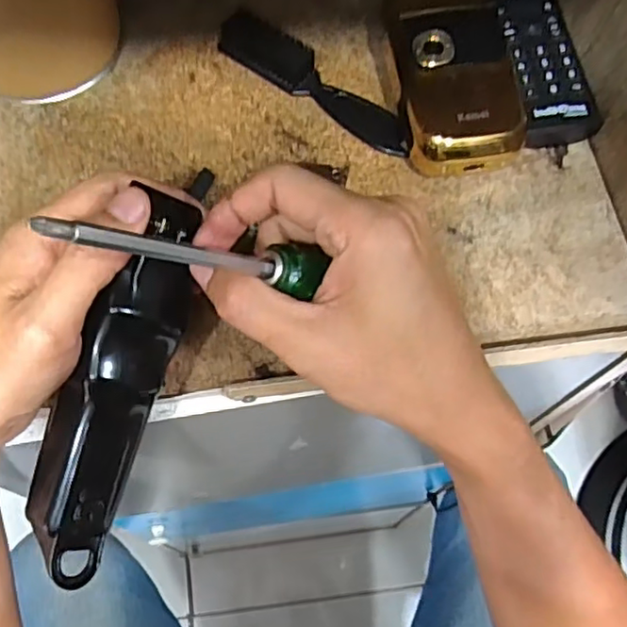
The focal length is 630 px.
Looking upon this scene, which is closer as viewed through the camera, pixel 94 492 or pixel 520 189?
pixel 94 492

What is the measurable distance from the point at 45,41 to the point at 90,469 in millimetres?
238

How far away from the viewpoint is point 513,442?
0.264m

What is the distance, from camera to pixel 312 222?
0.245 m

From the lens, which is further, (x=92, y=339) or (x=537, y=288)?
(x=537, y=288)

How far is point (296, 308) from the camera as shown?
249 millimetres

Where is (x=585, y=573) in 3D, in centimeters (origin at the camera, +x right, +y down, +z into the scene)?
(12.5, 12.0, 29.0)

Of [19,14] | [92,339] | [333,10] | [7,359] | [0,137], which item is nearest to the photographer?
[7,359]

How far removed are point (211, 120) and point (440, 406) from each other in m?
0.228

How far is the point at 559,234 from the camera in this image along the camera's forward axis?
1.163ft

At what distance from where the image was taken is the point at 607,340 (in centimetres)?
31.7

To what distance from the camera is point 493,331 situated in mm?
329

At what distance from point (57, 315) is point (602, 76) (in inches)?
12.26

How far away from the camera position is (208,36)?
410mm

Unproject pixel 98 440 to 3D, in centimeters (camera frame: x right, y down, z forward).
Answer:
(-9.6, 5.7, 27.4)

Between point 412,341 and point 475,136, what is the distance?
154mm

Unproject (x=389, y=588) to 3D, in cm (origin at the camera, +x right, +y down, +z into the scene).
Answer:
(13.2, 47.6, 107.0)

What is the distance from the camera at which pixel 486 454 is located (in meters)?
0.260

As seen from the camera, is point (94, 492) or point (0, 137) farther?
point (0, 137)

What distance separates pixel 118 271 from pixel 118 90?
0.597 ft

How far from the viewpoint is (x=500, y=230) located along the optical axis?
1.163ft

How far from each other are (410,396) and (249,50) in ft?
0.788

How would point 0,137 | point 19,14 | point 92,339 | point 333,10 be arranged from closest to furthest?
point 92,339 → point 19,14 → point 0,137 → point 333,10
